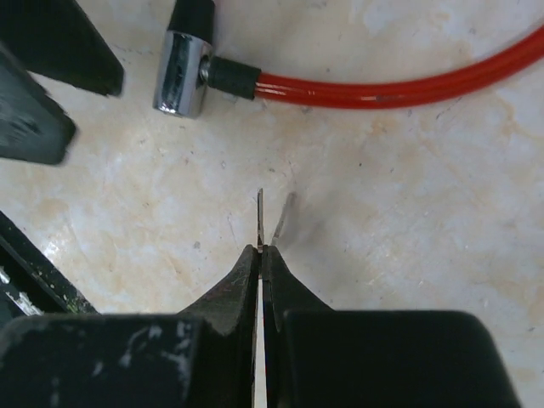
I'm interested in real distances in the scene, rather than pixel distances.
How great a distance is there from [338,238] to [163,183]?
109mm

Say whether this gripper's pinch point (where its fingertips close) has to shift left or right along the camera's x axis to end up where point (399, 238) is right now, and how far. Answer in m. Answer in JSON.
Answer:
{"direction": "right", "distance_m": 0.073}

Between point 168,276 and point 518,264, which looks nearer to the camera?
point 518,264

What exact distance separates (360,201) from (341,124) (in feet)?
0.14

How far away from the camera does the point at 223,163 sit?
0.19 metres

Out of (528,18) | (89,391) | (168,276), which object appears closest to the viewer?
(89,391)

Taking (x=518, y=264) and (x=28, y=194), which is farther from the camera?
(x=28, y=194)

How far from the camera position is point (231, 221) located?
0.644 feet

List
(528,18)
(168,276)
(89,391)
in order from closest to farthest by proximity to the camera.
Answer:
(89,391) → (528,18) → (168,276)

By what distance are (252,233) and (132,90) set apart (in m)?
0.11

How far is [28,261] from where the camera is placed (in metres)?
0.23

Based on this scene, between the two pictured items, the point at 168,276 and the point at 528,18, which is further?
the point at 168,276

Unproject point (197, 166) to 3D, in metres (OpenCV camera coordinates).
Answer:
(-0.044, -0.024, 0.196)

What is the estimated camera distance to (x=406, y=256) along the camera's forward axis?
181 mm

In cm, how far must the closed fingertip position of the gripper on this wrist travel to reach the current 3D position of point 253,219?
4.7

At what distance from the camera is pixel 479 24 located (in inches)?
6.32

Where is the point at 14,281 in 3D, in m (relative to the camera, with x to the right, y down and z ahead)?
(-0.180, 0.052, 0.230)

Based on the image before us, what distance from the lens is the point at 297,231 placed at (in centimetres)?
19.0

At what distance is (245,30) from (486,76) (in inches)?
4.87

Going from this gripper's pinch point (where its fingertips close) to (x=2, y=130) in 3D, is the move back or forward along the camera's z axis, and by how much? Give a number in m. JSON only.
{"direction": "back", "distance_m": 0.075}

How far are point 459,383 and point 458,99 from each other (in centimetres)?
17.2

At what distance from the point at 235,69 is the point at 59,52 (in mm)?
77

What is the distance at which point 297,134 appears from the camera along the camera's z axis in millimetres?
183

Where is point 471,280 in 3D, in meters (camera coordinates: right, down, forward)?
(0.107, 0.039, 0.176)

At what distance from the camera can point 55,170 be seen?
0.701 feet

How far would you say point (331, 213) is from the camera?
0.18 m

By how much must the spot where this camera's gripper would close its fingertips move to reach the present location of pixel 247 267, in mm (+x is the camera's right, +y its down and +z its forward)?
(-4, 0, -37)
